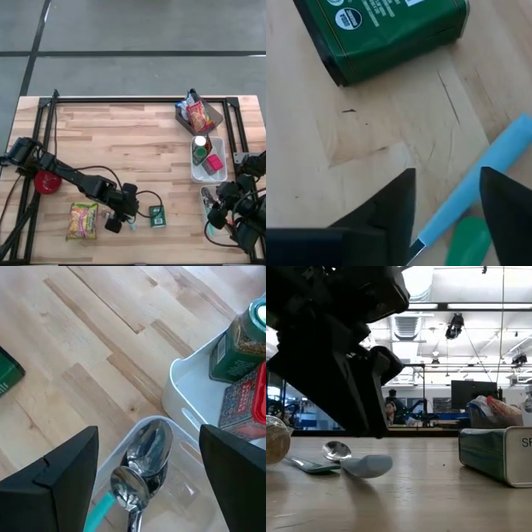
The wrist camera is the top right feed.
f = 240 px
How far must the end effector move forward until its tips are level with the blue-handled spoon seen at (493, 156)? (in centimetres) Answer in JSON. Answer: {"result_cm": 2.5}
